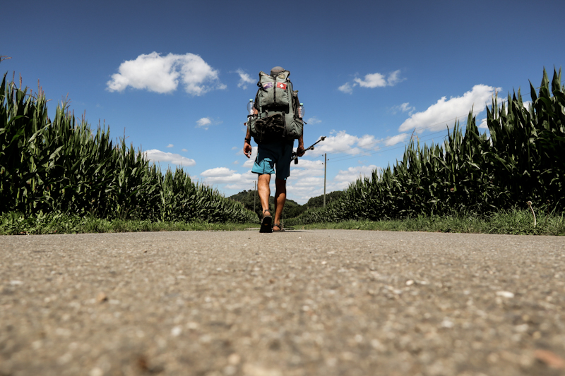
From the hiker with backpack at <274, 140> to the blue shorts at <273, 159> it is 0.7 feet.
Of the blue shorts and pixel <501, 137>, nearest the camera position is the blue shorts.
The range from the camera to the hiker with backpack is 12.9 feet.
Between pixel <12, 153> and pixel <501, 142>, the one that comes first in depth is pixel <12, 153>.
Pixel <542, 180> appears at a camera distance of 13.7 feet.
